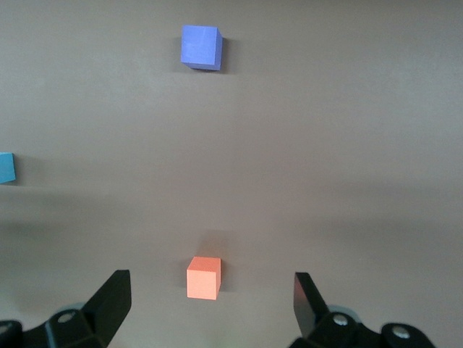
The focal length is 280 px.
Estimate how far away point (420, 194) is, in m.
0.541
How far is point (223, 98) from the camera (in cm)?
54.6
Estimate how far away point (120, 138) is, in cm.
58.5
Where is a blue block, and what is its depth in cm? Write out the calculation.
Pixel: (6, 167)
Endpoints: (8, 152), (8, 182)
Size in pixels = 182 − 152 = 30 px
Physical size ≈ 6.5 cm
Depth = focal length × physical size / size in pixels = 280 × 6.5 / 30 = 60.7 cm
